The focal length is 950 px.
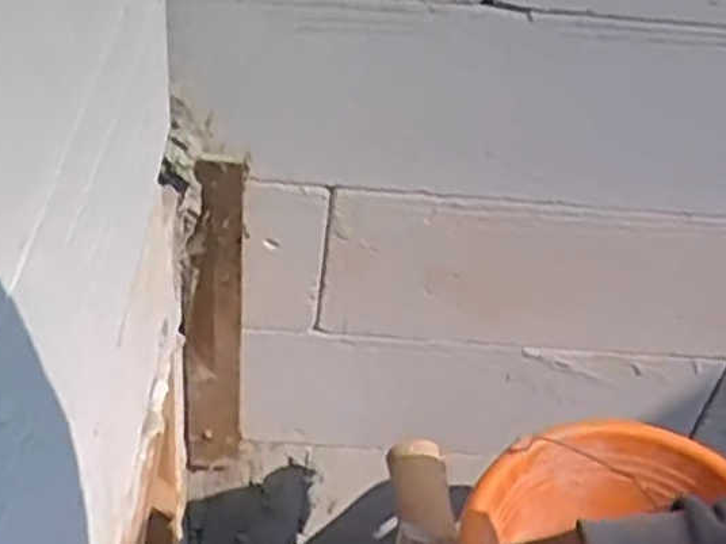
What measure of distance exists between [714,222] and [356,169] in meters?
0.37

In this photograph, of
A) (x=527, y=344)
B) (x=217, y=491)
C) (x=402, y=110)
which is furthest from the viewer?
(x=217, y=491)

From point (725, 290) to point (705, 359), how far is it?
0.11 meters

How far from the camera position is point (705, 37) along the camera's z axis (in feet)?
2.79

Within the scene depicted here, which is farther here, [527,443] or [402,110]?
[402,110]

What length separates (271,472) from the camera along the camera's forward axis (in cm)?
125.1

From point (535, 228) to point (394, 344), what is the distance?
8.58 inches

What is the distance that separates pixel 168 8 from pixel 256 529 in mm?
796

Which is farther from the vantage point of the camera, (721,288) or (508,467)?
(721,288)

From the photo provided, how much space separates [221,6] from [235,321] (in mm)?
369

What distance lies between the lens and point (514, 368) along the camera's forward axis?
3.658ft

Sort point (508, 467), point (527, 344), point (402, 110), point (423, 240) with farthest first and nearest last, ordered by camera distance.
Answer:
point (527, 344), point (423, 240), point (402, 110), point (508, 467)

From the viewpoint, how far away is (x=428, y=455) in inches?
40.42

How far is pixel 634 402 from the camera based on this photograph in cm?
115.9

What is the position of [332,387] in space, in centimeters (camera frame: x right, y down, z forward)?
(-3.6, 13.8, 113.5)

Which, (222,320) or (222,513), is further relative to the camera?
(222,513)

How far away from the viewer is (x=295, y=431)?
1.18m

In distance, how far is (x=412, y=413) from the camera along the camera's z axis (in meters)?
1.17

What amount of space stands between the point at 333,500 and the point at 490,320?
15.13 inches

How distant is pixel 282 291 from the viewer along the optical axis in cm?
101.7

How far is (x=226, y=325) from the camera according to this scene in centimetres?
104.4

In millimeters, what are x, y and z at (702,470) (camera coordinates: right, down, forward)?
(288, 168, 814)

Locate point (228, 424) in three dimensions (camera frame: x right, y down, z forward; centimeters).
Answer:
(-16.5, 18.6, 116.1)
